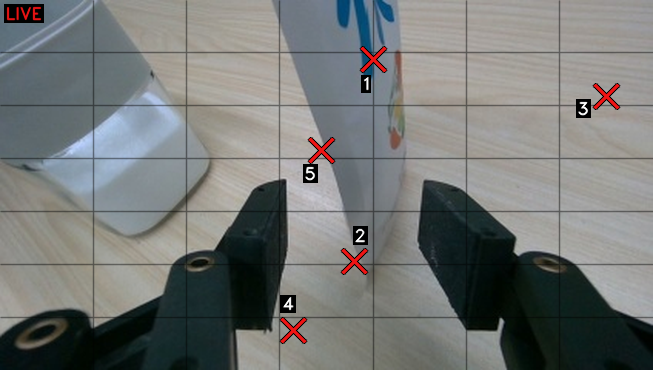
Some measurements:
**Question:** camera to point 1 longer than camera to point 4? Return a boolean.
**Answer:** false

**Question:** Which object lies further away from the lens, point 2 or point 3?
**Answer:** point 3

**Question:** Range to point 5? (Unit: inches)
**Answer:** 7.9 in

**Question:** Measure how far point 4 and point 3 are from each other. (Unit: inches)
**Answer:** 8.1 in

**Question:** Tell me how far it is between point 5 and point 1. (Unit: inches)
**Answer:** 4.8 in

